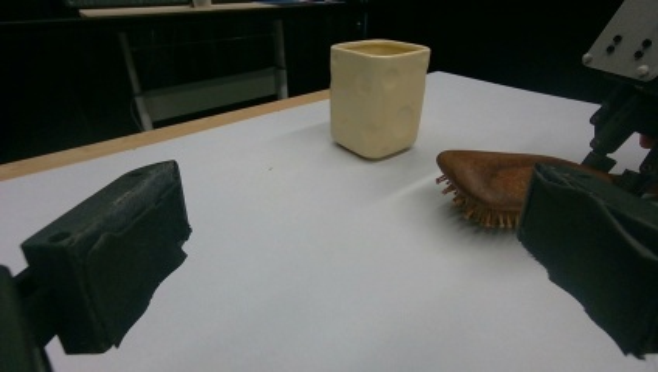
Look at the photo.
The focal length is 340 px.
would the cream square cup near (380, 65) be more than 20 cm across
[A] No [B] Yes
A
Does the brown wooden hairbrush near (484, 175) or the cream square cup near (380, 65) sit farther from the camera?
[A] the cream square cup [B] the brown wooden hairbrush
A
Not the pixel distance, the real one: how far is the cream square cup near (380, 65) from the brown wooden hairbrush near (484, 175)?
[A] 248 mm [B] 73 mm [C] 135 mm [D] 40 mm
C
